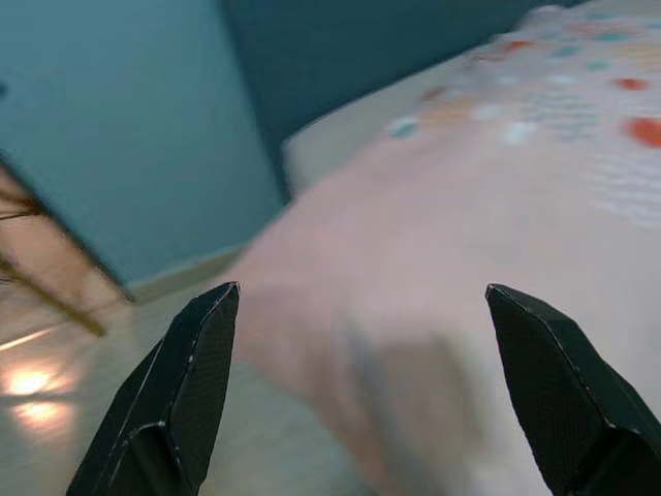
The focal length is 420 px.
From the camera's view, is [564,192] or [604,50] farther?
[604,50]

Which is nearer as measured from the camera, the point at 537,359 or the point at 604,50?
the point at 537,359

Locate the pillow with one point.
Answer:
(465, 207)

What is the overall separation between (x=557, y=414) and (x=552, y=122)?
1.026 ft

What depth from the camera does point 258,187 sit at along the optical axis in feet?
2.96

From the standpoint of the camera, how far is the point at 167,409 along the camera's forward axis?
69 mm

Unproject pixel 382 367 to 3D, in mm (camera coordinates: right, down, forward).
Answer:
(29, 71, 237)

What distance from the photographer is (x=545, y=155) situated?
1.028ft

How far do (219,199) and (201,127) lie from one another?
158 mm

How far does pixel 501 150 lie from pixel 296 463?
27.96 inches

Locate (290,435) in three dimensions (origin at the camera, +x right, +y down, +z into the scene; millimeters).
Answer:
(-79, 380, 821)

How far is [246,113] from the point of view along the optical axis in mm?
810

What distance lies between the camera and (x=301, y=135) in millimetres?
752

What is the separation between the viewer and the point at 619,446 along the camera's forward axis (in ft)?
0.22

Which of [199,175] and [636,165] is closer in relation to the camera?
[636,165]

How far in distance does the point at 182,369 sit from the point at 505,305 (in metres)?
0.08

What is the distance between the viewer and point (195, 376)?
0.08 meters

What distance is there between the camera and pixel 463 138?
344 mm
